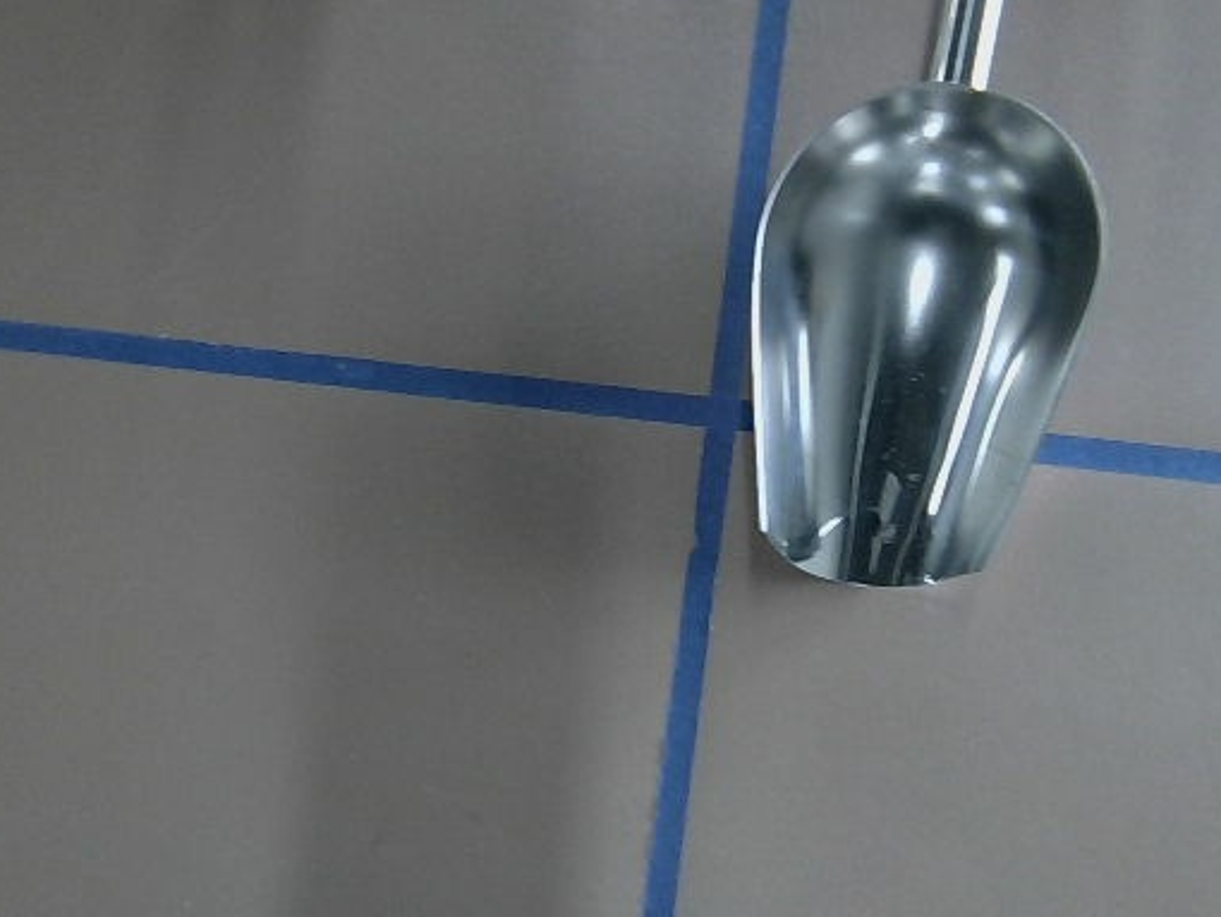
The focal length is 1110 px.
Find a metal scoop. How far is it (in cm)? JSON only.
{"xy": [930, 243], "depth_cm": 32.1}
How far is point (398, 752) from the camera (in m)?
0.359
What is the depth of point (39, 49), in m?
0.379
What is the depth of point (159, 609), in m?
0.366
